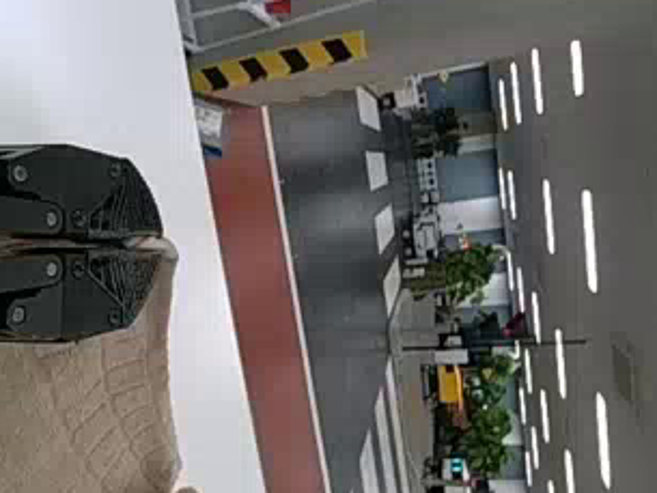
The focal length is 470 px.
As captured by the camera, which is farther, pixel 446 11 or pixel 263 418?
pixel 263 418

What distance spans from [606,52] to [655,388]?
329.4 centimetres

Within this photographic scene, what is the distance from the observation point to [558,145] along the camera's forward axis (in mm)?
6973

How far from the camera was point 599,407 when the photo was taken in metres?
6.043

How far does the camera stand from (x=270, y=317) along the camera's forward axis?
284.2 centimetres

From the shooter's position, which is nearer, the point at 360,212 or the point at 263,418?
the point at 263,418

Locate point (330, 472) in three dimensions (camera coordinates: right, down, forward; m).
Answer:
(0.013, 1.754, 3.613)

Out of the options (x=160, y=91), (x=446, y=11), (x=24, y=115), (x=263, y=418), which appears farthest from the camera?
(x=263, y=418)

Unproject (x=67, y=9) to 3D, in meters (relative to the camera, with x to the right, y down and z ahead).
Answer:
(-0.204, -0.185, 0.355)

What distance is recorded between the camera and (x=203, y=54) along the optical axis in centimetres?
203.2

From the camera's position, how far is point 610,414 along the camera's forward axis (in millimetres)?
5730

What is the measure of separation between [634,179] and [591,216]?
56.13 inches

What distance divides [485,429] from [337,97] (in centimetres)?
794.9

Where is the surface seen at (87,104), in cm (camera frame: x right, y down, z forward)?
(-19.3, -11.4, 36.6)

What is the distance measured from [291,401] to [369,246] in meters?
3.252

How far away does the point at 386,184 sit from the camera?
8217 mm

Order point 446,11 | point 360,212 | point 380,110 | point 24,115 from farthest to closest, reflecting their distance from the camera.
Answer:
point 380,110 > point 360,212 > point 446,11 > point 24,115

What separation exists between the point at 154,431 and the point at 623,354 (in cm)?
583.2

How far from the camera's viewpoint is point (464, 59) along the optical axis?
7.809 feet

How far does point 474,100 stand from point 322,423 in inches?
381.56

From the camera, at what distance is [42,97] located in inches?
12.84

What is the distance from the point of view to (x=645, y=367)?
455.5 centimetres

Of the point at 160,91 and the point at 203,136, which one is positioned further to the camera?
the point at 203,136
